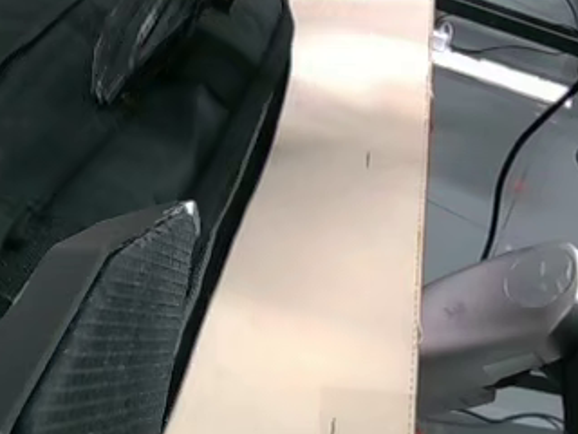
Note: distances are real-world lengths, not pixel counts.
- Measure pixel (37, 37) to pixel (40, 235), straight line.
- about 112 mm
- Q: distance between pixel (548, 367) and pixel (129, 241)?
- about 513 mm
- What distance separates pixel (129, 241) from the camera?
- about 84 mm
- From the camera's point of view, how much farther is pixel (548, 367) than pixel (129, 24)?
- about 209 mm
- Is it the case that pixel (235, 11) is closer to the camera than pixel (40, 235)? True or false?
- false
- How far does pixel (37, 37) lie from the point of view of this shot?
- about 329 mm
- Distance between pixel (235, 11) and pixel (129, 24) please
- about 69 mm
